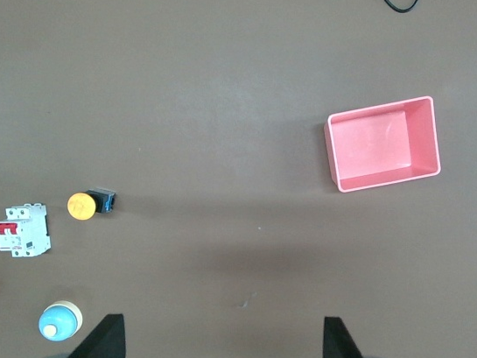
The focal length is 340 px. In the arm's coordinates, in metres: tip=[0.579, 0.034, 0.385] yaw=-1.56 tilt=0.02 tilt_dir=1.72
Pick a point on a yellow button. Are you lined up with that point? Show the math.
Yellow button: at (81, 205)
Spot straight below the gripper: (246, 210)
Offset right in the picture ≈ -0.230 m
Offset up in the picture ≈ 0.020 m
Picture right, in the arm's axes = (cos(yaw), sin(yaw)) = (cos(-1.56), sin(-1.56)) = (0.011, -1.000)
Picture up, in the arm's axes = (-sin(yaw), cos(yaw)) = (1.000, 0.011)
Move = offset right × picture right + offset up × picture up = -0.230 × (0.011, -1.000) + 0.020 × (1.000, 0.011) = (0.017, 0.230) m
New position = tip + move = (0.579, 0.034) + (0.017, 0.230) = (0.596, 0.264) m
Length of the move = √(0.017² + 0.230²) = 0.231 m
Lined up (within 0.02 m)? 0.231 ≥ 0.02, so no
